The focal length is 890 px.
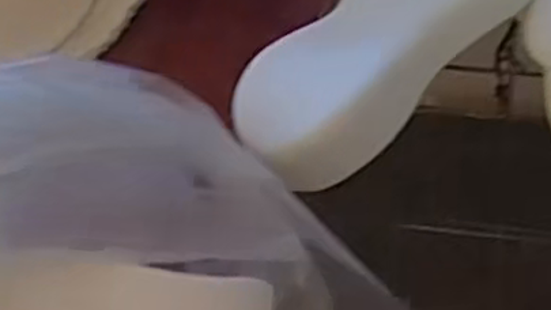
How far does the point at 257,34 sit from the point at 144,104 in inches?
7.45

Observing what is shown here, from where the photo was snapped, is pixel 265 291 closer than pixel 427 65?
Yes

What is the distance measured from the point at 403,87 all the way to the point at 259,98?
91mm

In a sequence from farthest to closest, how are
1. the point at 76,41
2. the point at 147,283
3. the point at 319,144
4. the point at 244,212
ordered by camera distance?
the point at 76,41 > the point at 319,144 > the point at 244,212 > the point at 147,283

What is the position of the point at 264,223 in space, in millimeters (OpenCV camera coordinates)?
(-6, 36, 473)

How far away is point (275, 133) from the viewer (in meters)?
0.541

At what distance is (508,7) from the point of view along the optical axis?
57.3 centimetres

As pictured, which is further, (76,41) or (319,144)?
(76,41)

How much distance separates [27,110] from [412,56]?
0.803ft

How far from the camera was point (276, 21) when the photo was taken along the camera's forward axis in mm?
631

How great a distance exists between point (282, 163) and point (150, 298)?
14.4 cm

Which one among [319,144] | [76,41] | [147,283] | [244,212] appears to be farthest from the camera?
[76,41]

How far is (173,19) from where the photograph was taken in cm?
63.4

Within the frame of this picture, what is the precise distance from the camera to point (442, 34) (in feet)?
1.823

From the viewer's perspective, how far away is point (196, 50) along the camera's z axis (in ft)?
2.028

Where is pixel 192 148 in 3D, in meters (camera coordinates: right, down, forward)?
(-0.042, -0.003, 0.461)

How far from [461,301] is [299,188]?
81.0cm

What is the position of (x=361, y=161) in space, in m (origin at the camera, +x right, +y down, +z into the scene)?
(0.053, 0.004, 0.550)

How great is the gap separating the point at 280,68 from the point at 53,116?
17.7 cm

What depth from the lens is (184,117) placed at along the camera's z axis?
0.462 m

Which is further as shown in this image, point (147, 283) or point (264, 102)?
point (264, 102)

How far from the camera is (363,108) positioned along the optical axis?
1.807 feet

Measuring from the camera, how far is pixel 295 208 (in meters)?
0.476
